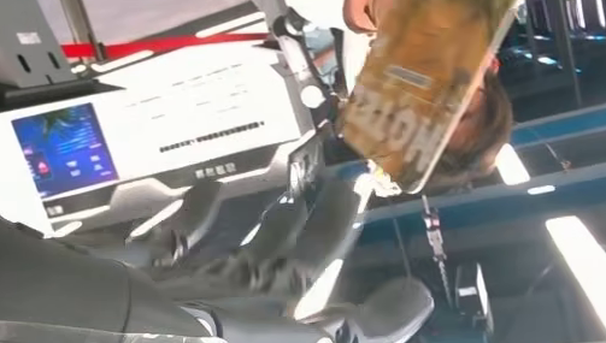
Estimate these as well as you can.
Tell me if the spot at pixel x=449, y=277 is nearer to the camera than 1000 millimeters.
no
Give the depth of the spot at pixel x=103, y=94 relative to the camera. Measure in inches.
53.1 inches
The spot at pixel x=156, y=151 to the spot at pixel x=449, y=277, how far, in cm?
453.7 centimeters
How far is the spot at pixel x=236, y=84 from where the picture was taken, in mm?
5647 millimeters
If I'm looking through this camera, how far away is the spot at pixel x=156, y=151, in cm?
596.2 centimeters
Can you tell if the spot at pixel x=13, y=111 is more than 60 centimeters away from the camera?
yes
